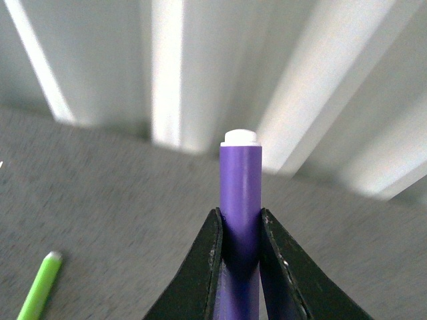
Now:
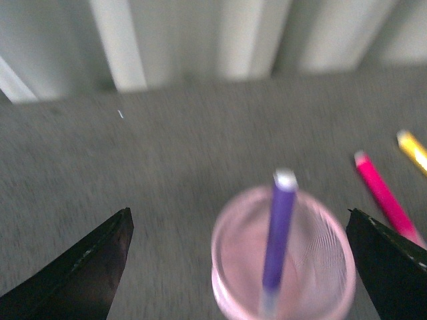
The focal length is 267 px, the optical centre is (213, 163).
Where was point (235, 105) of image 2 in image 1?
[358, 217]
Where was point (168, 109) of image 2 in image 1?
[293, 200]
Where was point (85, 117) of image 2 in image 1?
[217, 182]
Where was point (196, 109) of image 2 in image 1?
[320, 210]
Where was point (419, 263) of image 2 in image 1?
on the gripper
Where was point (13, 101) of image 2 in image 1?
[157, 143]
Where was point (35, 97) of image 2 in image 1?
[177, 146]
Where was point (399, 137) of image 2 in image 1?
out of view
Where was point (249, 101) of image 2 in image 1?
[372, 218]
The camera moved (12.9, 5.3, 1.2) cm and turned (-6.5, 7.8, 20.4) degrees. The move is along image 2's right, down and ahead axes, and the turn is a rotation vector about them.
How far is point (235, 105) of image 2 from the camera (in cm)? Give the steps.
In image 1: (358, 217)
Lens distortion: small
With the camera's turn undone = (358, 217) rotated by (6.5, -7.8, -20.4) degrees = (318, 140)
Shift in x = 318 − 235 = 83 px
Pixels from centre = 318 − 213 = 105 px
Depth = (focal length × move right − pixels from centre × move ahead) ÷ shift = (267 × 12.9 − 105 × 1.2) ÷ 83 = (3444.3 − 126) ÷ 83 = 3318.3 ÷ 83 = 40.0 cm
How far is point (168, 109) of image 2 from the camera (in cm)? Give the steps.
In image 1: (293, 200)
Lens distortion: small
With the camera's turn undone = (293, 200) rotated by (6.5, -7.8, -20.4) degrees = (257, 147)
Shift in x = 257 − 168 = 89 px
Pixels from centre = 257 − 213 = 44 px
Depth = (focal length × move right − pixels from centre × move ahead) ÷ shift = (267 × 12.9 − 44 × 1.2) ÷ 89 = (3444.3 − 52.8) ÷ 89 = 3391.5 ÷ 89 = 38.1 cm
